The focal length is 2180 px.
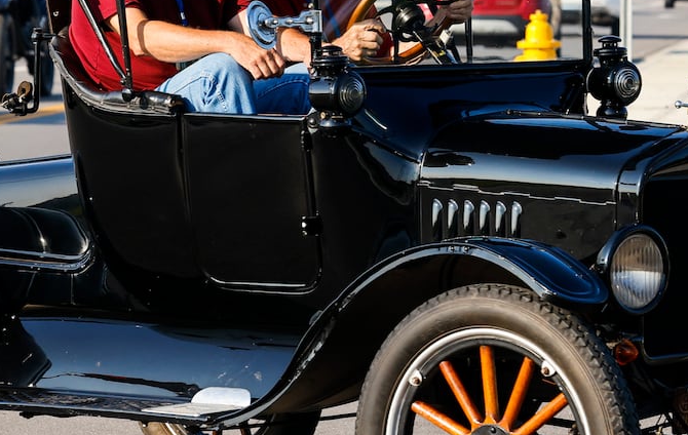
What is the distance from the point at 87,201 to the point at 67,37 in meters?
0.49

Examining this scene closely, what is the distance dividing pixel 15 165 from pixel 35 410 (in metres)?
0.99

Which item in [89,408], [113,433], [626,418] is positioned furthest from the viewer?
[113,433]

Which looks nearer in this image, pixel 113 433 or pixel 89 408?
pixel 89 408

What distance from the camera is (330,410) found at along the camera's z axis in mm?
7871

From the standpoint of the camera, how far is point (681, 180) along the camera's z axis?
500 cm

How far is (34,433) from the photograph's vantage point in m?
7.15

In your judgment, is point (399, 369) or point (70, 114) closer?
point (399, 369)

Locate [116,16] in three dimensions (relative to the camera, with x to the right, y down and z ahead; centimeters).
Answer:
(-61, -54, 586)

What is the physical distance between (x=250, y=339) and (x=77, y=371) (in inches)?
19.0

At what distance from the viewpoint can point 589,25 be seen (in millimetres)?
6011

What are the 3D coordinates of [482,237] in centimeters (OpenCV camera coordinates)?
(31, 5, 492)

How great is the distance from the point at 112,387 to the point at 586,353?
1.48 m

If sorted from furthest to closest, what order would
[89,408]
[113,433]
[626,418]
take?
1. [113,433]
2. [89,408]
3. [626,418]

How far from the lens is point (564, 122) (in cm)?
534

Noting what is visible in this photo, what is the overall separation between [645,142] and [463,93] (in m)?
0.64

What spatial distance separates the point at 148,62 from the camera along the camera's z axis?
5844 millimetres

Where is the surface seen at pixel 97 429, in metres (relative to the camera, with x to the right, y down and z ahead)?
(-0.82, 0.70, 7.24)

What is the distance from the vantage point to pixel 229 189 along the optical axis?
5.60 metres

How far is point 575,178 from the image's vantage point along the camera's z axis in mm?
5004

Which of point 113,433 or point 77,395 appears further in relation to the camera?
point 113,433

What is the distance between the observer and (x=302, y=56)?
18.5 ft

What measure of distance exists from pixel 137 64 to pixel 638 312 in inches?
66.8
